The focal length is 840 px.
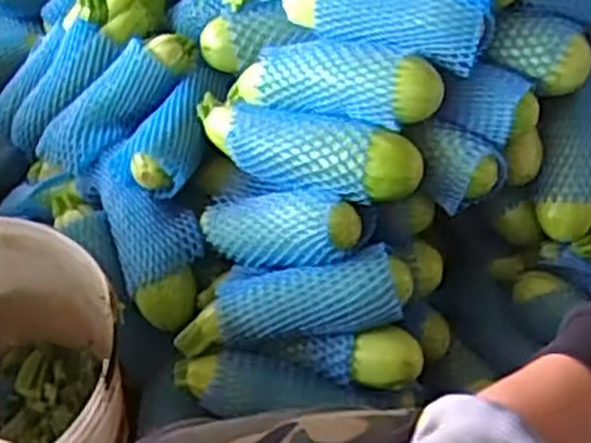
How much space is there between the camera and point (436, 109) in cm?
74.9

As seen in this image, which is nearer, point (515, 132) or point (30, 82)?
point (515, 132)

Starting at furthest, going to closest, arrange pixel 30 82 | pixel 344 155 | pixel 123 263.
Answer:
pixel 30 82, pixel 123 263, pixel 344 155

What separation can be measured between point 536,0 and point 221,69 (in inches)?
13.50

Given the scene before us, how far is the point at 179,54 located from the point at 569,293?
0.48 metres

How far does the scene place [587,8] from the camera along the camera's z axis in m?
0.79

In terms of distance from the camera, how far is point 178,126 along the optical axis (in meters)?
0.83

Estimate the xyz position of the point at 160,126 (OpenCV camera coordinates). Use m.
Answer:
(-0.132, -0.094, 0.820)

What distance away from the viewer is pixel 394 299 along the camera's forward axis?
0.75 m

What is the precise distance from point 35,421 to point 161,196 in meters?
0.26

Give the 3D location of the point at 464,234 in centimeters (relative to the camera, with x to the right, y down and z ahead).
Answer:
(17.7, 1.4, 87.1)

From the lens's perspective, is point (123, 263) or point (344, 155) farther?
point (123, 263)

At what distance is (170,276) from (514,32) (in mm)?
404

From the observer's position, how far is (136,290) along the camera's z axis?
81.5 centimetres

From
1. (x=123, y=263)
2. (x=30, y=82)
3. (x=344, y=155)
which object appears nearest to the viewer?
(x=344, y=155)

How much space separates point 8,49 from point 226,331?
52.1cm

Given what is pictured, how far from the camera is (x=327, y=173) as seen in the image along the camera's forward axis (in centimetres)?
74.9

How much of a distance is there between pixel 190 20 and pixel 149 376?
407mm

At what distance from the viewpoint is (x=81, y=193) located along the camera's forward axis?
0.88 meters

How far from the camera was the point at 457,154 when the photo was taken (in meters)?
0.76

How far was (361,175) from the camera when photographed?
738 millimetres

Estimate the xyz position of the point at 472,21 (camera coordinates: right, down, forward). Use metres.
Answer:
(0.159, -0.180, 0.735)
